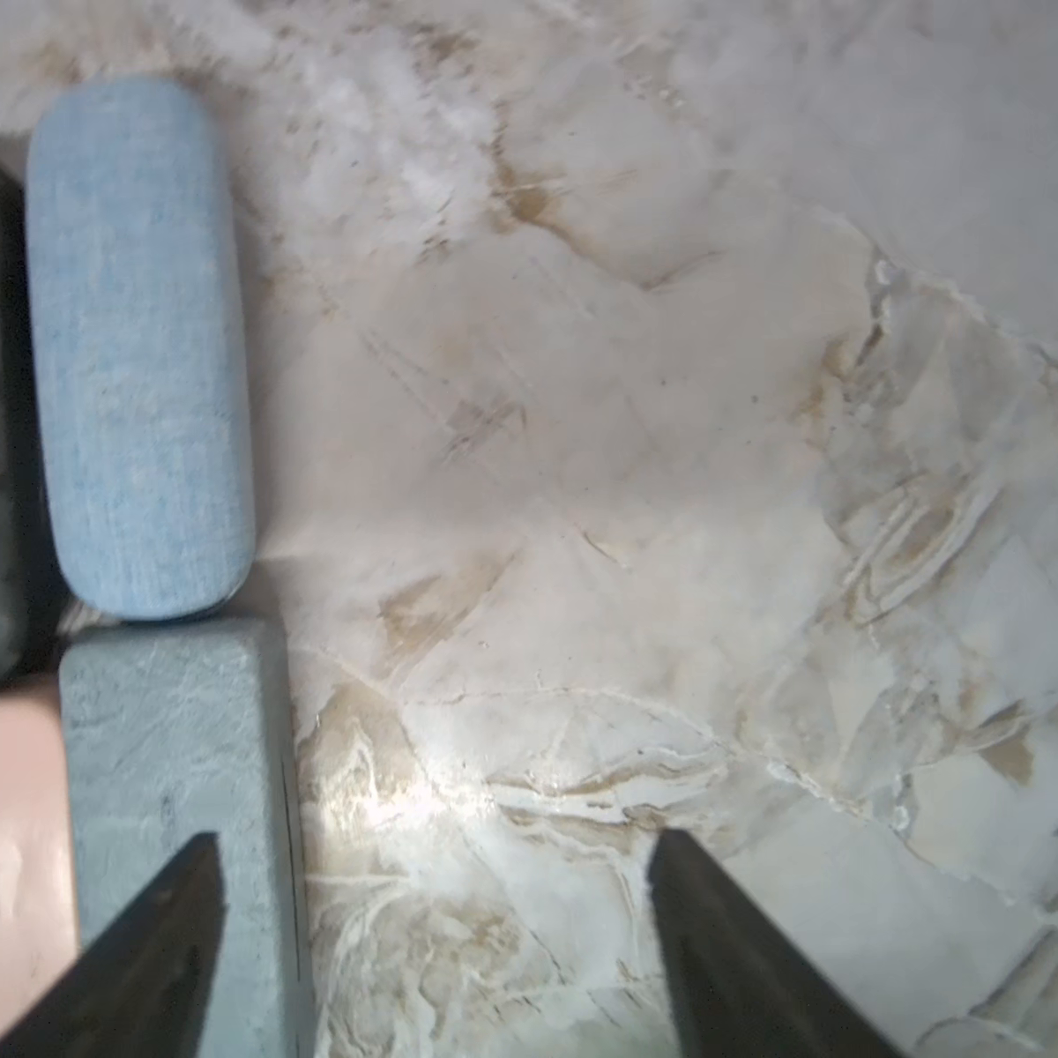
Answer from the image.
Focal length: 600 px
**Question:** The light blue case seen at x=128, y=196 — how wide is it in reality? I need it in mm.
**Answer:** Maybe 61 mm.

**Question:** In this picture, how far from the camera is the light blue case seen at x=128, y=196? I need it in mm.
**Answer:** Close to 178 mm.

